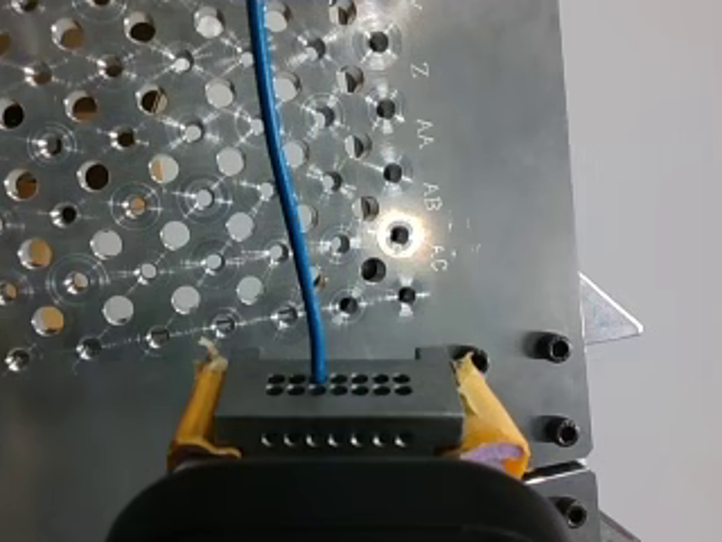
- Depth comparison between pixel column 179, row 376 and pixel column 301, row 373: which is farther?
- pixel column 179, row 376
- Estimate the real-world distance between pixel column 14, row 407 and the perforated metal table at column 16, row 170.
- approximately 70 mm
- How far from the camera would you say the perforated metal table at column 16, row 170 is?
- approximately 192 mm
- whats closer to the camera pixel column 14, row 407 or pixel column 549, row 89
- pixel column 14, row 407
